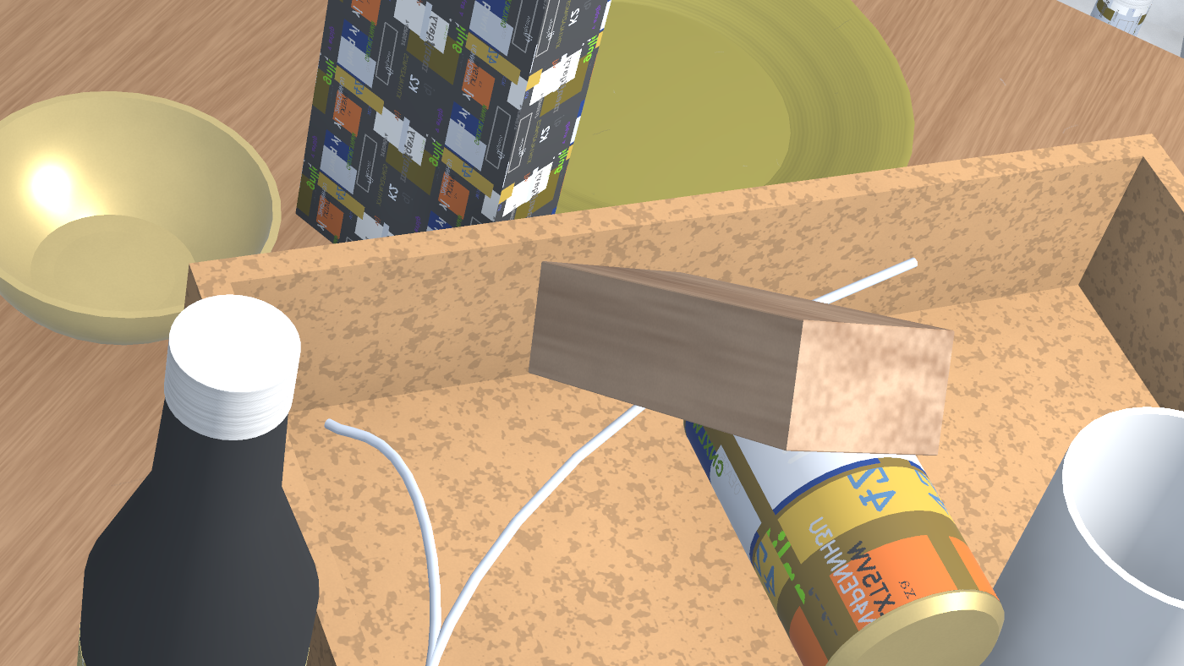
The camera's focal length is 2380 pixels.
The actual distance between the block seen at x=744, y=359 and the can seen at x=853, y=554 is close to 0.102 metres.
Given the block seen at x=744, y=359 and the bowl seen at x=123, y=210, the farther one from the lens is the bowl.
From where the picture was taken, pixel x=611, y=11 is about 1.017 metres away.
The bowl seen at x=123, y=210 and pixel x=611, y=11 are 0.246 metres apart.
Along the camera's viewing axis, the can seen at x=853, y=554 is 0.759 metres out.
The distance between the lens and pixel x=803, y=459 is 0.781 metres.
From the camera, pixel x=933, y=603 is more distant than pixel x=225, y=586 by 0.165 metres.
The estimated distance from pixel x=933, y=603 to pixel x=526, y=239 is 0.186 metres.
